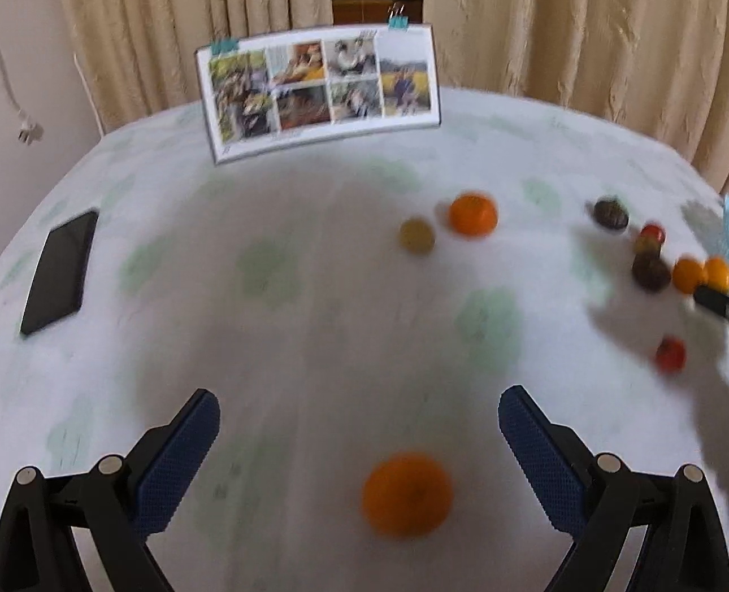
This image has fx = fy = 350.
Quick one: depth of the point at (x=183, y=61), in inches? roughly 21.8in
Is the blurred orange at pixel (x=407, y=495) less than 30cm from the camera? yes
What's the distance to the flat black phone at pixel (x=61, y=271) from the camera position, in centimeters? roughly 23.6cm
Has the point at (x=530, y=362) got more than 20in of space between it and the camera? no
